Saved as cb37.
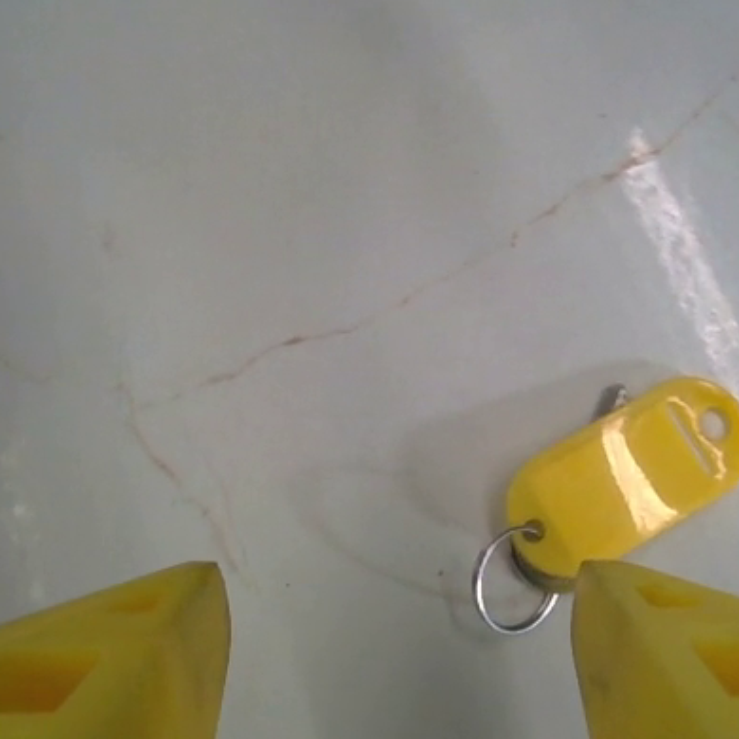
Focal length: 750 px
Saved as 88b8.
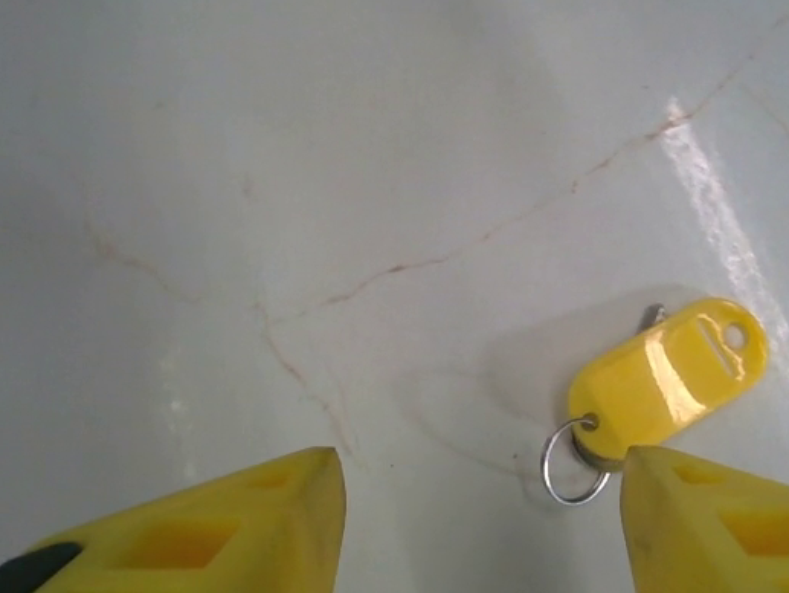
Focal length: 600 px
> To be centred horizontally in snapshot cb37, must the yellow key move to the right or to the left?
left
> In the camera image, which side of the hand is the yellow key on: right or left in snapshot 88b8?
right
